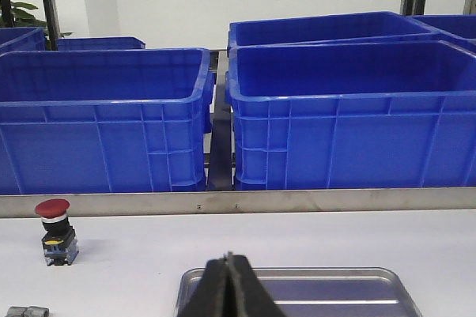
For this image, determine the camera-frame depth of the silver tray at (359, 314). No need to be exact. roughly 382 millimeters
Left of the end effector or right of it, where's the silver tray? right
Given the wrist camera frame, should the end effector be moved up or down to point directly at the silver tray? down
